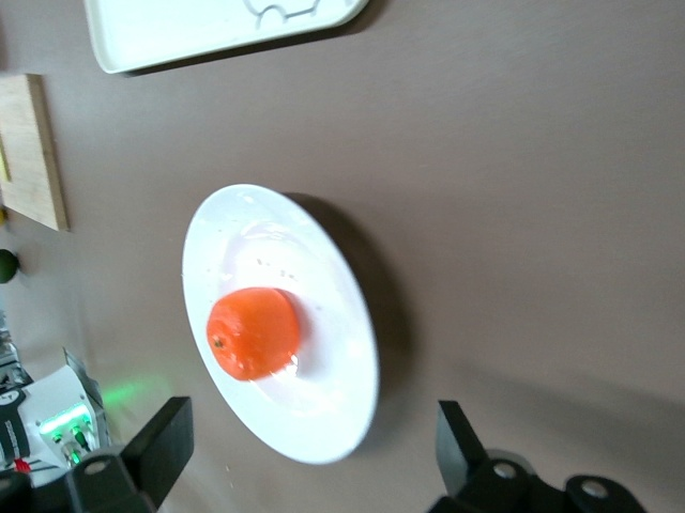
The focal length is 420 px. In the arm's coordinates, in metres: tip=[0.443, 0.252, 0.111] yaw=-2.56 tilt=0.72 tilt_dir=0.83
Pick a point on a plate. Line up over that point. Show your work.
Plate: at (250, 237)
Going straight down, the gripper lands at: (452, 314)
Gap right in the picture ≈ -0.178 m
Gap up in the picture ≈ 0.025 m
Picture right, in the arm's axes = (cos(yaw), sin(yaw)) = (cos(-2.56), sin(-2.56)) = (-0.836, -0.549)
Picture up, in the arm's axes = (-sin(yaw), cos(yaw)) = (0.549, -0.836)
Move = gap right × picture right + gap up × picture up = -0.178 × (-0.836, -0.549) + 0.025 × (0.549, -0.836) = (0.163, 0.077) m
Target = tip + move = (0.443, 0.252) + (0.163, 0.077) = (0.606, 0.329) m
Distance to move = √(0.163² + 0.077²) = 0.180 m
Lined up before the move (within 0.02 m)? 0.180 ≥ 0.02, so no
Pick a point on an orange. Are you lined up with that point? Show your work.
Orange: at (253, 328)
Going straight down, the gripper lands at: (452, 314)
Gap right in the picture ≈ -0.129 m
Gap up in the picture ≈ -0.029 m
Picture right, in the arm's axes = (cos(yaw), sin(yaw)) = (cos(-2.56), sin(-2.56)) = (-0.836, -0.549)
Picture up, in the arm's axes = (-sin(yaw), cos(yaw)) = (0.549, -0.836)
Move = gap right × picture right + gap up × picture up = -0.129 × (-0.836, -0.549) + (-0.029) × (0.549, -0.836) = (0.092, 0.095) m
Target = tip + move = (0.443, 0.252) + (0.092, 0.095) = (0.535, 0.347) m
Distance to move = √(0.092² + 0.095²) = 0.132 m
Lined up (within 0.02 m)? 0.132 ≥ 0.02, so no
